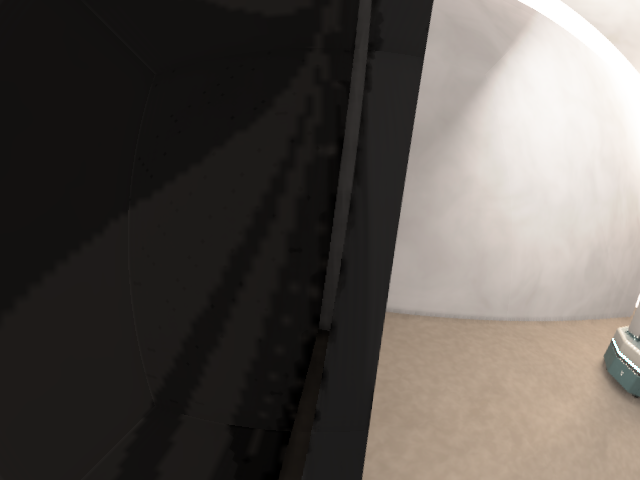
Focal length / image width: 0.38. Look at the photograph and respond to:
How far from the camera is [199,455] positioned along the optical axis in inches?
3.36

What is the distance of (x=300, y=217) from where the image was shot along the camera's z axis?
0.978 feet

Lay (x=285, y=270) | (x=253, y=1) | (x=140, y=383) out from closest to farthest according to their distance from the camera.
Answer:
(x=140, y=383) → (x=253, y=1) → (x=285, y=270)

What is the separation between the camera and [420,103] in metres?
1.165

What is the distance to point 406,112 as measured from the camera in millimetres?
19

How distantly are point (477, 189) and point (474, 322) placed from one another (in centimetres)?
86.8

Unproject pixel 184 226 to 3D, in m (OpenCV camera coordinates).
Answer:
(-0.048, -0.005, 0.078)

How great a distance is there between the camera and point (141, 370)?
0.184 feet

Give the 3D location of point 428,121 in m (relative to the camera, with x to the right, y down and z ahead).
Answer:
(0.615, -0.671, 1.183)

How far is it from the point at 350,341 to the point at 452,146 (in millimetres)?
1485

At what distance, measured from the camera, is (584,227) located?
1118mm

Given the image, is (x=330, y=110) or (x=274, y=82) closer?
(x=274, y=82)

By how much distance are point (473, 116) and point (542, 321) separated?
1.658 metres

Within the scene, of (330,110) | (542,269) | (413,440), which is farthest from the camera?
(542,269)

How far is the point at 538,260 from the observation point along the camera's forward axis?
1.243 m

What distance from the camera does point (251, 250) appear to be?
0.493ft

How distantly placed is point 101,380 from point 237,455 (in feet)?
0.588

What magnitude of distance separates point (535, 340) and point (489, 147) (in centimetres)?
129.4

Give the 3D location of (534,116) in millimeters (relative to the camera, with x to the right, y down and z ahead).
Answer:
(1439, -829, 1042)

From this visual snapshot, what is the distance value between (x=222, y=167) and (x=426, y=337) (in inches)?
54.29

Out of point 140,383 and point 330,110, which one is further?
point 330,110

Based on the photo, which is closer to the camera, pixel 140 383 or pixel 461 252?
pixel 140 383

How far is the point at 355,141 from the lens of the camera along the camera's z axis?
988 mm
